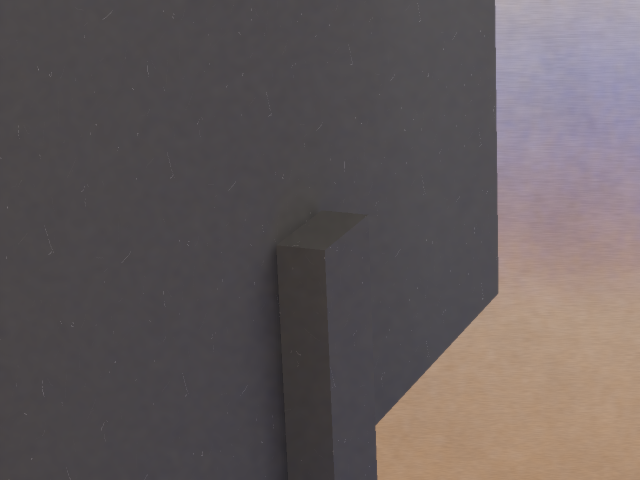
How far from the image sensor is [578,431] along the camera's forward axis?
1.67 m

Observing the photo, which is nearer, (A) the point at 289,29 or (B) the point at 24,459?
(B) the point at 24,459

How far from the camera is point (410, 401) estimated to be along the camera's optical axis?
5.537ft

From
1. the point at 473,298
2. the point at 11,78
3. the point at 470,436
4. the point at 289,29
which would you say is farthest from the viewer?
the point at 470,436

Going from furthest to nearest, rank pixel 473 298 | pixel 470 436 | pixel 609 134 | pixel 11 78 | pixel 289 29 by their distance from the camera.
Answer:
pixel 470 436
pixel 609 134
pixel 473 298
pixel 289 29
pixel 11 78

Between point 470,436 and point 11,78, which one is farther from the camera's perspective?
point 470,436

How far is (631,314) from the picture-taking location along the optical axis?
1.63m

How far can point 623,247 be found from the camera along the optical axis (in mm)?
1611

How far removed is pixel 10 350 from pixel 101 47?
0.413 ft

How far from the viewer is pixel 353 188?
102.2cm

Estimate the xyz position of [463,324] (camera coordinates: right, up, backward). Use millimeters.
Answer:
(88, -52, -1211)

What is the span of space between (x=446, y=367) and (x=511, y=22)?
30.4 cm

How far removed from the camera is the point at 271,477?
958 mm

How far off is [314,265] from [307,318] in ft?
0.09

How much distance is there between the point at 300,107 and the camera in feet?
3.11

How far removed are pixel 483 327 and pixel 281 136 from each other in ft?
2.46

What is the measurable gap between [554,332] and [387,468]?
19.5 centimetres

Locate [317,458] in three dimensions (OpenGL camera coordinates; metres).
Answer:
(-0.001, -0.107, -0.963)

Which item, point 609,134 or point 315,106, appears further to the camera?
point 609,134

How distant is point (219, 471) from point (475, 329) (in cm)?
77.5

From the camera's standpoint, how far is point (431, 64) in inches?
43.85

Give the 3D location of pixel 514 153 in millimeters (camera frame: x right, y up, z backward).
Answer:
(158, 70, -1600)

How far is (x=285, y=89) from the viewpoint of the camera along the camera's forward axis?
0.93m
